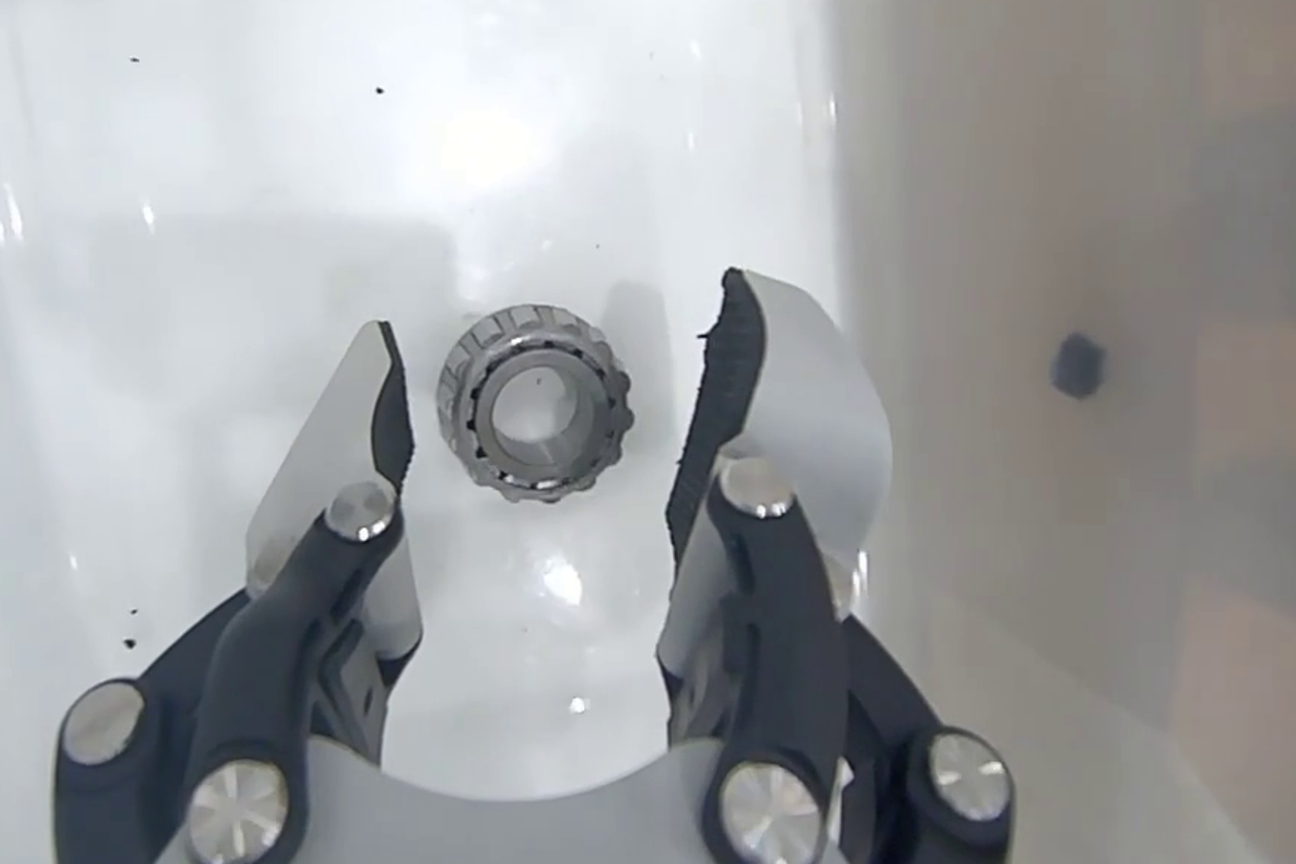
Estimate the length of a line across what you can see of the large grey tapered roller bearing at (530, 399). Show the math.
Physical size ~ 3.9 cm
Endpoints: (465, 333), (602, 471)
Apparent size = sqrt((602 - 465)**2 + (471 - 333)**2) = 194 px
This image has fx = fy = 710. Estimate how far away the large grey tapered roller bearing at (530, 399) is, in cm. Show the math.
Distance from the camera = focal length * physical size / apparent size = 710 * 3.9 / 194 = 14.3 cm
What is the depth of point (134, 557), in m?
0.142
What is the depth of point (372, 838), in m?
0.056
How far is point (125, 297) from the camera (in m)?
0.135
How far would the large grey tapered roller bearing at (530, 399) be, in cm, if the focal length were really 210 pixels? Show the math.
Distance from the camera = focal length * physical size / apparent size = 210 * 3.9 / 194 = 4.2 cm
